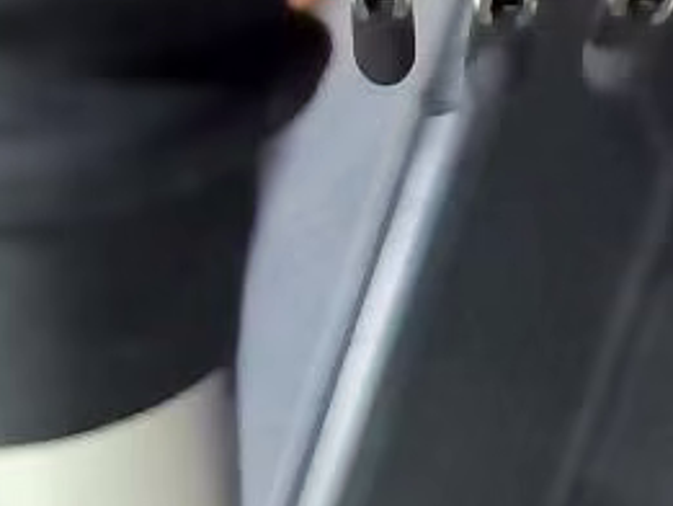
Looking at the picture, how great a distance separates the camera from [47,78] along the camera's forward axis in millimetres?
54

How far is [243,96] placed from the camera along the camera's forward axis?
0.205 feet

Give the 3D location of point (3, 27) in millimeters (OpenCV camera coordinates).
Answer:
(-21, -14, 51)

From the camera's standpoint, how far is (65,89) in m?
0.055

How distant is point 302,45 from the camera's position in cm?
6.8

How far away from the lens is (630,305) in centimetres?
52.4

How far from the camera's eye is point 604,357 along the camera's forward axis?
525mm

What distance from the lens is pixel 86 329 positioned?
6.9 centimetres

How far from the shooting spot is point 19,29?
0.052 m

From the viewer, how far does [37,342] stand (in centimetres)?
6.8
